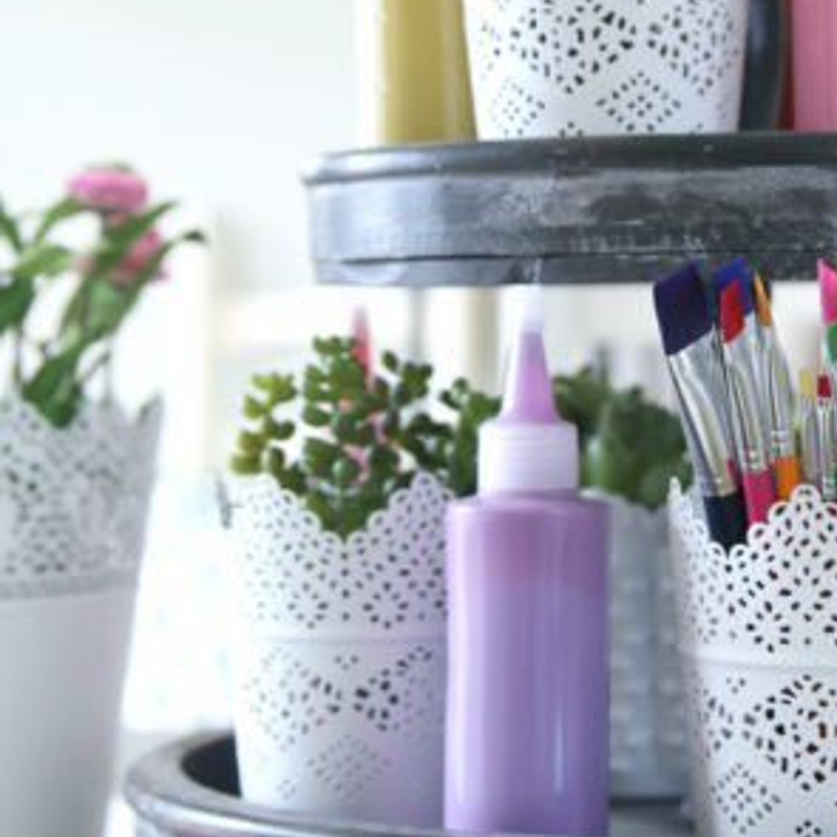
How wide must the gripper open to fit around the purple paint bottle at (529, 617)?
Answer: Roughly 4.7 centimeters.
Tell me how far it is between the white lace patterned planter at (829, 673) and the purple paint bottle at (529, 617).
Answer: Roughly 9.6 centimeters.
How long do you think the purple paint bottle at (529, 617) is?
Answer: Roughly 16.6 centimeters.
